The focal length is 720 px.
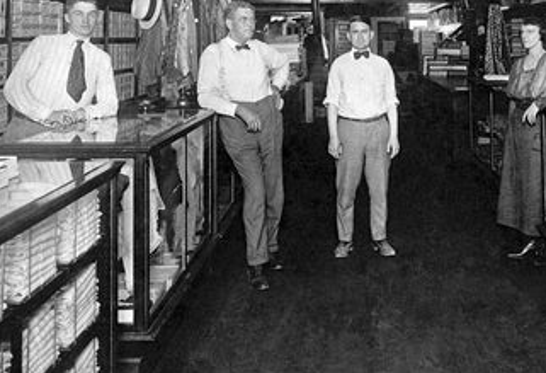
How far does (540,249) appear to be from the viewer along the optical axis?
452cm

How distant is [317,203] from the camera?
6.54 m

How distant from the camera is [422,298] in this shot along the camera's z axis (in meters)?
3.92

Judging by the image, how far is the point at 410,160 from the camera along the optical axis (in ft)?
28.4

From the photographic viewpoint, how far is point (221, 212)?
16.9 feet

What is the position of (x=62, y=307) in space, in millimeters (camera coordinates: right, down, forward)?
(-622, 355, 2258)

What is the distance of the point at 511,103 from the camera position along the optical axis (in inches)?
192

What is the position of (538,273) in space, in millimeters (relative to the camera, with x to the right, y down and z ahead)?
(1606, 528, 4288)

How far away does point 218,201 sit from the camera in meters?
5.29

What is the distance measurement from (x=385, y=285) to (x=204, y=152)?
4.50ft

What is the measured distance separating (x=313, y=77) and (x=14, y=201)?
41.7ft

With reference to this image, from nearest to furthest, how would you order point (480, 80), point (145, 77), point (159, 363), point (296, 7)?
1. point (159, 363)
2. point (145, 77)
3. point (480, 80)
4. point (296, 7)

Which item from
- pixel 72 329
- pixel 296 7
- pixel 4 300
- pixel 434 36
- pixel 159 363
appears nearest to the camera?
pixel 4 300

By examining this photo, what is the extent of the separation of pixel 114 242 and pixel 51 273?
47cm

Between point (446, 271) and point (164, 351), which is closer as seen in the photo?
point (164, 351)

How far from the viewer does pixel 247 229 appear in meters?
4.29

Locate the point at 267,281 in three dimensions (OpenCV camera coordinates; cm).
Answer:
(-2, 55, 427)

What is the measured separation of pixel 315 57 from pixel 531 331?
12334 mm

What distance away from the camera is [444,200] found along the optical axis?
6473 mm

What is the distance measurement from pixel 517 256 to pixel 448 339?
1.48 meters

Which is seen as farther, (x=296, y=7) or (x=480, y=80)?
(x=296, y=7)

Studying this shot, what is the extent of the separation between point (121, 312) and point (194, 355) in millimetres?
451

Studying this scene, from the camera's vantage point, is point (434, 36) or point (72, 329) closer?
point (72, 329)
